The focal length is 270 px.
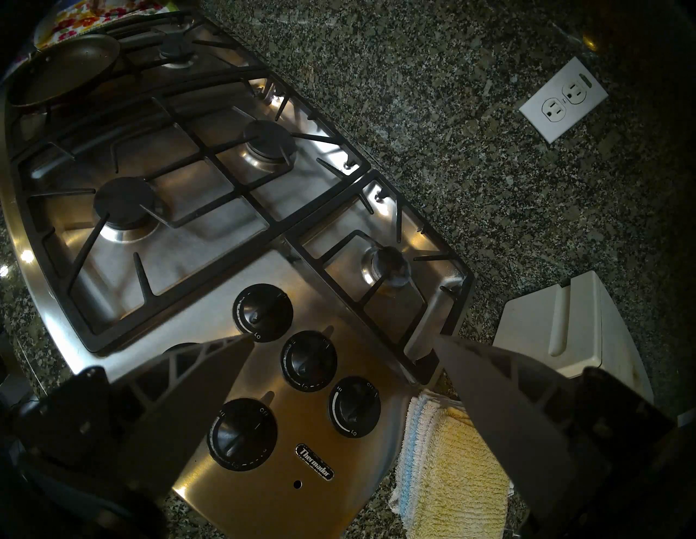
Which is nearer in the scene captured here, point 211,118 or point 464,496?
point 464,496

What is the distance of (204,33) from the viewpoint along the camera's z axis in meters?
0.452

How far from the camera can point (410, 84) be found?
1.342 feet

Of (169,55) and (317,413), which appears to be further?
(169,55)

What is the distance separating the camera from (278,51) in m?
0.506

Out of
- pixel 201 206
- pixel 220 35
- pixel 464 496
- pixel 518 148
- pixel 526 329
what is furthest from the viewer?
pixel 220 35

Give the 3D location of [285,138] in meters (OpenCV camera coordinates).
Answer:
(-0.096, -0.214, 0.426)

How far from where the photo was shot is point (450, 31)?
12.80 inches

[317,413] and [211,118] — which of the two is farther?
[211,118]

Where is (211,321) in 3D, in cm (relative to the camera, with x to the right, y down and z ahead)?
(-14.1, 5.8, 27.3)

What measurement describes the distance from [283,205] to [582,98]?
0.440 meters

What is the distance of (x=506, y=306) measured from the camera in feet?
1.653

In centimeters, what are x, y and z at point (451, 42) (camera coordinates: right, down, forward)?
(16.0, -33.2, 33.4)

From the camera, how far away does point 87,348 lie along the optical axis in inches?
7.55

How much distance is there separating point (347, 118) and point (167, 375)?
1.817 feet

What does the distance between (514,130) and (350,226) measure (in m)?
0.288

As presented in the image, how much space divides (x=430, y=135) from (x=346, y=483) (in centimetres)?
51.8

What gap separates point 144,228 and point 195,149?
12.5cm

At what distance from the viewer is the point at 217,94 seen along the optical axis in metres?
0.397

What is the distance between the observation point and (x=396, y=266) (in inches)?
16.30

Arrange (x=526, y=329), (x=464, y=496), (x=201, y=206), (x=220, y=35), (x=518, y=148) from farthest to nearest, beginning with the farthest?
(x=220, y=35), (x=526, y=329), (x=518, y=148), (x=201, y=206), (x=464, y=496)

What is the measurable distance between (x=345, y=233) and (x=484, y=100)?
0.958 ft

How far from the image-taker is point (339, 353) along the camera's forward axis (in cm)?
31.8
